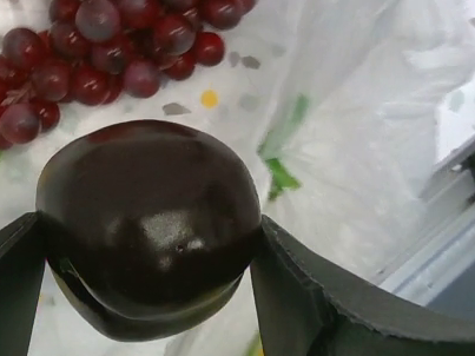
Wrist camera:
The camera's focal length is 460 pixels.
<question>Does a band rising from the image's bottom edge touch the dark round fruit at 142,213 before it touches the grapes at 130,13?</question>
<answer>yes</answer>
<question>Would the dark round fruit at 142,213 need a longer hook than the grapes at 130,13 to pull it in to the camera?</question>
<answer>no</answer>
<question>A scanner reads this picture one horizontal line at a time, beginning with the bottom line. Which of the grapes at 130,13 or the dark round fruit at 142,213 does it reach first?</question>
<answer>the dark round fruit</answer>
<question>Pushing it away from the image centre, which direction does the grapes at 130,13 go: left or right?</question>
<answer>left</answer>
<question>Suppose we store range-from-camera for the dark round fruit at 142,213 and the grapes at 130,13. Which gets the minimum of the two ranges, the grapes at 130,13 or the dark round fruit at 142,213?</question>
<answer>the dark round fruit</answer>
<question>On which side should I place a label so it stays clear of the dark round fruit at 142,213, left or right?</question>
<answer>right</answer>
